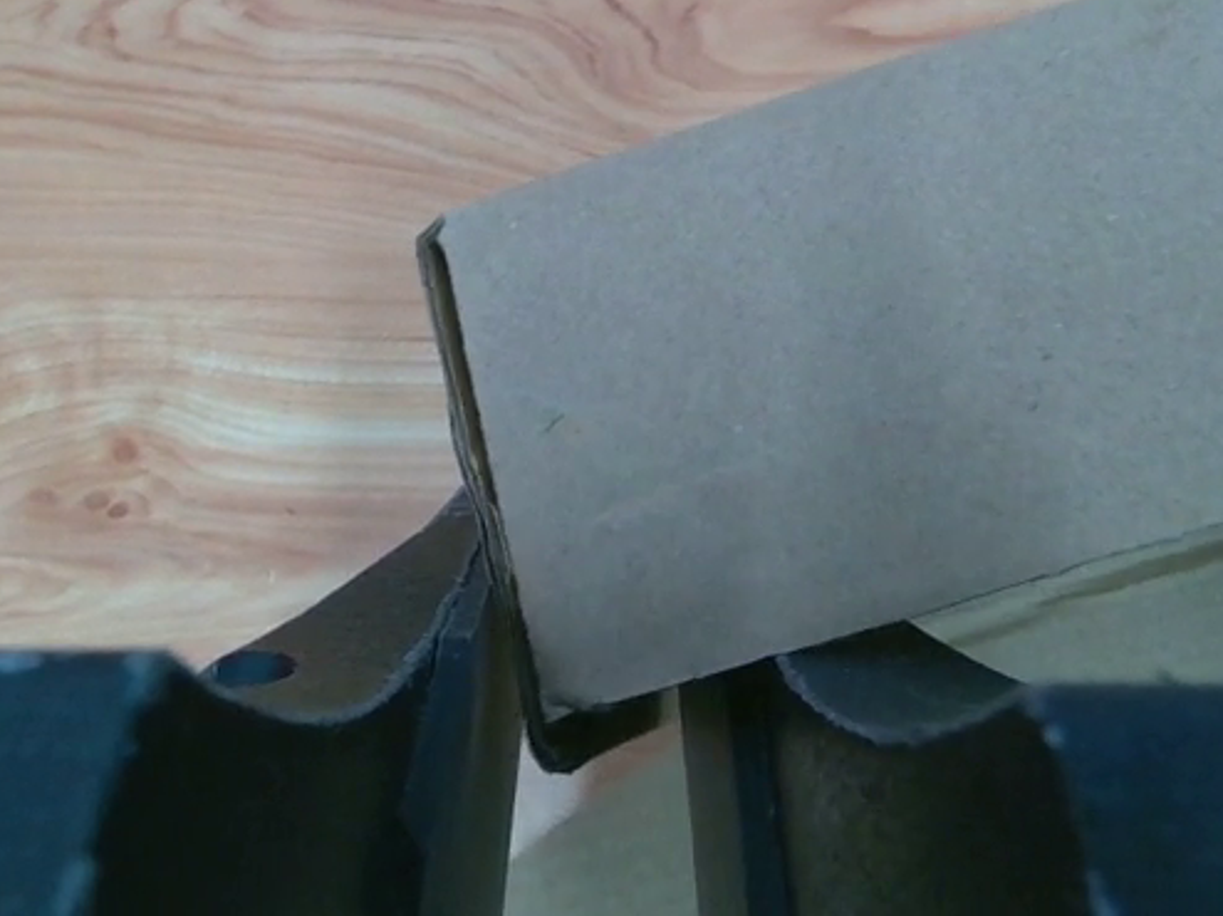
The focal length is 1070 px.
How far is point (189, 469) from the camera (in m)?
0.201
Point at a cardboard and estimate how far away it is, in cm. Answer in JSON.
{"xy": [1145, 276], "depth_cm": 8.5}
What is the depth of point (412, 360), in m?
0.198
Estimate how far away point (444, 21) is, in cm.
21.4
